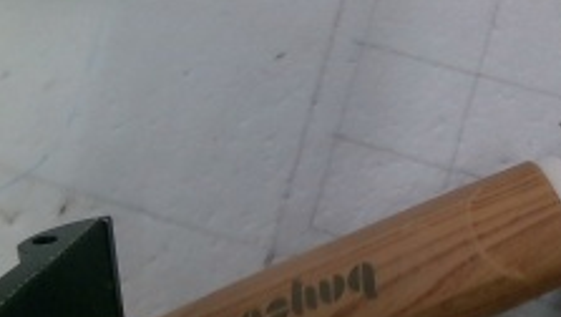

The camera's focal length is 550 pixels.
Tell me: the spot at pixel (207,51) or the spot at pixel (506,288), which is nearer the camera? The spot at pixel (506,288)
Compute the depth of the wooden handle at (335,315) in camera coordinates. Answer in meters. Around 0.091 m
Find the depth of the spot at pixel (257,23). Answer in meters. Around 0.121 m
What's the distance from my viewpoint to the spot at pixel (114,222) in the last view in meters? Around 0.123 m
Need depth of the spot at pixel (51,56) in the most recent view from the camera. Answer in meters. Around 0.129 m
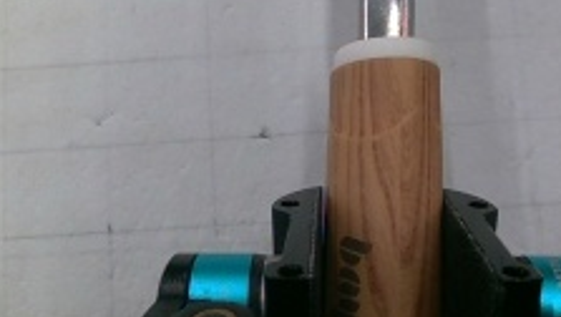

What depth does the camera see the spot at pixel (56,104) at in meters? Around 0.132 m
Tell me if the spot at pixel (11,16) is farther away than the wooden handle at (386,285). Yes
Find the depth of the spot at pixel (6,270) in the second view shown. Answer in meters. Around 0.126 m
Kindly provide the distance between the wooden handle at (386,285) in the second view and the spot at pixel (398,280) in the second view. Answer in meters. Around 0.002 m
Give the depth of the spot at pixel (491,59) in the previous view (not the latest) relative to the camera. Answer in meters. Around 0.110 m
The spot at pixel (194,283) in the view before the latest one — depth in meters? Around 0.118 m
